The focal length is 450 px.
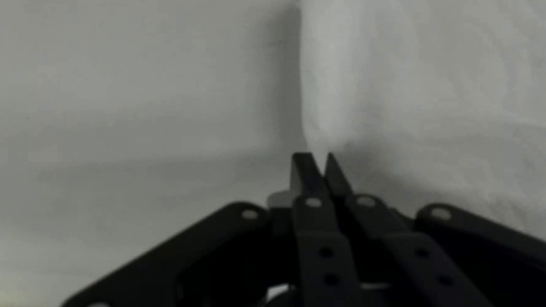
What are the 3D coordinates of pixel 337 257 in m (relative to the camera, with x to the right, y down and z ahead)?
(0.013, 0.022, 0.098)

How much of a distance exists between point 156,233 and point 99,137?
0.06m

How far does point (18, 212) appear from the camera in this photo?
25.6 centimetres

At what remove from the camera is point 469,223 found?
122 millimetres

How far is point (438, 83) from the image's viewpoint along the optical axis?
6.20 inches

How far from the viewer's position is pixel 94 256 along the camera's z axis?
10.21 inches

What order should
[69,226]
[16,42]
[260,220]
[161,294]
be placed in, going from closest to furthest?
1. [161,294]
2. [260,220]
3. [16,42]
4. [69,226]

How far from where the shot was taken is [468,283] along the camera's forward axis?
0.09 meters

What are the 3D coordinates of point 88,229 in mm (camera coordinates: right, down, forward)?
(-104, 43, 247)

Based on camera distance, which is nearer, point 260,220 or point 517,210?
point 260,220

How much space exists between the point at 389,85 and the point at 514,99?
0.130 feet

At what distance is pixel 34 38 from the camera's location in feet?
0.61

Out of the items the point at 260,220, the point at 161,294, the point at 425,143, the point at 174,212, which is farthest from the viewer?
the point at 174,212

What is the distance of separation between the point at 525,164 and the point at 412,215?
4.2 centimetres

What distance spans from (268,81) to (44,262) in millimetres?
200

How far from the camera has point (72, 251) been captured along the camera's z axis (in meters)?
0.26

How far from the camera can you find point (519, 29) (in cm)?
14.6

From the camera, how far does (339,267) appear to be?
95 millimetres

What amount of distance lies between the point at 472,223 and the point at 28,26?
0.599ft

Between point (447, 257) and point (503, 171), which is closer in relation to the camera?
point (447, 257)

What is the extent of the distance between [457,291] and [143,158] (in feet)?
0.51

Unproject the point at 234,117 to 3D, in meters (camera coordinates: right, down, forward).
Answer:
(-0.016, -0.015, 0.185)

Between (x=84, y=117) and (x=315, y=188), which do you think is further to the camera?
(x=84, y=117)
